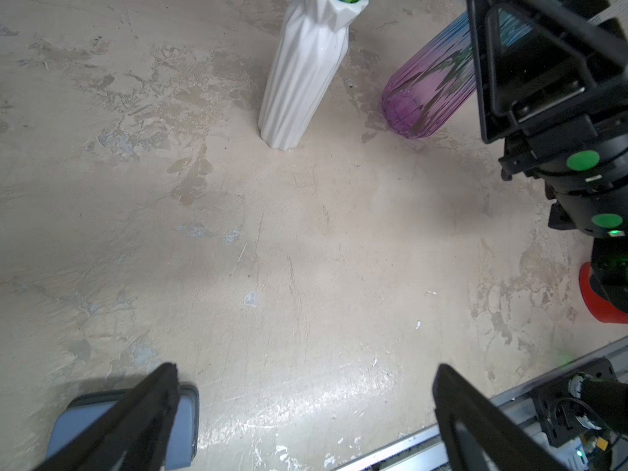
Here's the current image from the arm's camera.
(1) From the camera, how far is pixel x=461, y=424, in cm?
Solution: The camera is 8.9 centimeters from pixel x=461, y=424.
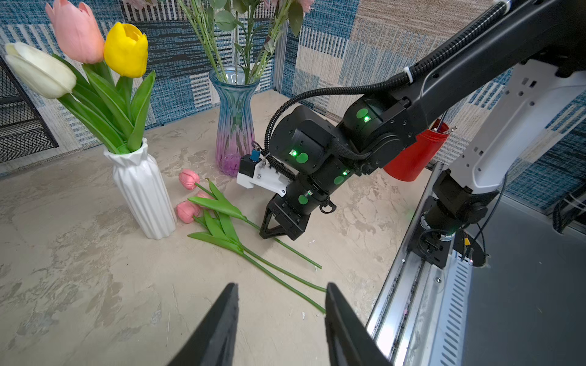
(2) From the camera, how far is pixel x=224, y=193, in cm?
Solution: The camera is 48.3 centimeters from pixel x=224, y=193.
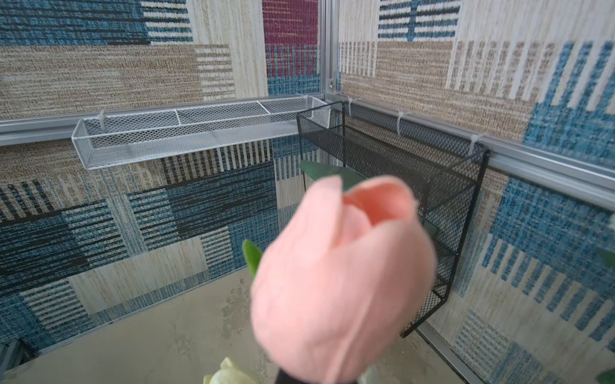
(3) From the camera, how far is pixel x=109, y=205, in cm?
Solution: The camera is 51.5 centimeters from pixel x=109, y=205.
